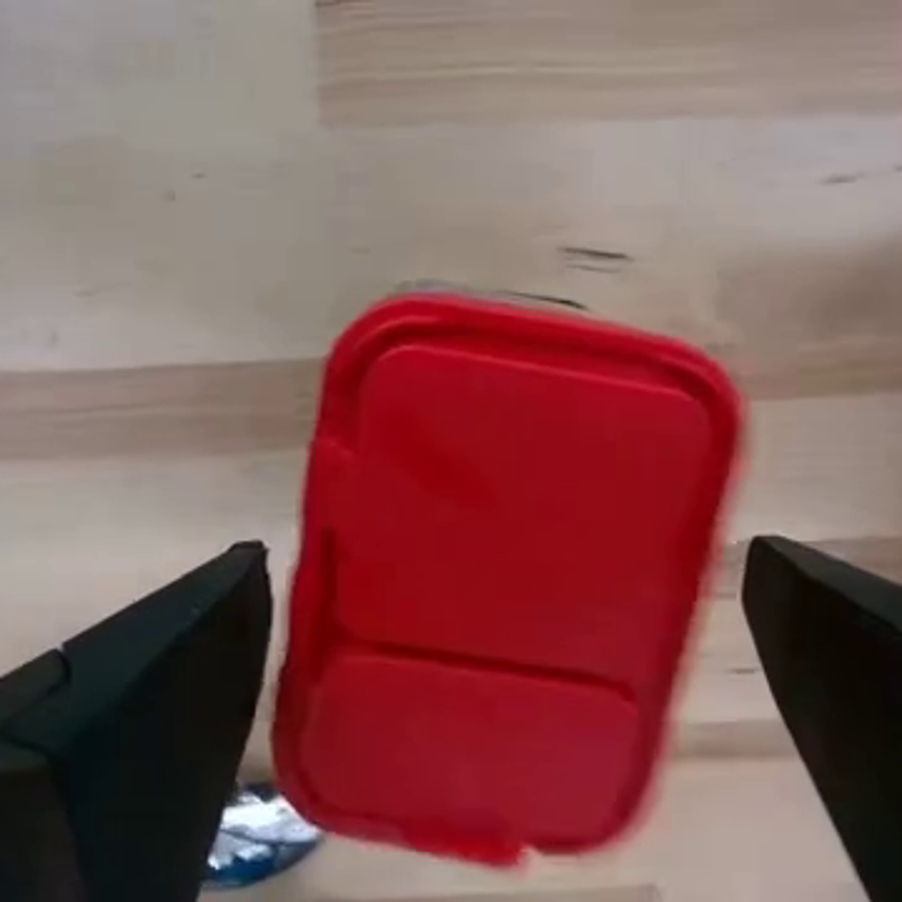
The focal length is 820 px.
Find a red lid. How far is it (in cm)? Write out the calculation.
Pixel: (507, 577)
Endpoints: (299, 550), (692, 616)
Apparent span = √((692 - 299)² + (616 - 550)²) = 399 px
Physical span ≈ 4.6 cm
Depth = focal length × physical span / apparent span = 820 × 4.6 / 399 = 9.5 cm
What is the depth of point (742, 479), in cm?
17.3
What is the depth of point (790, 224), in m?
0.16
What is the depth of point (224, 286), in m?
0.16
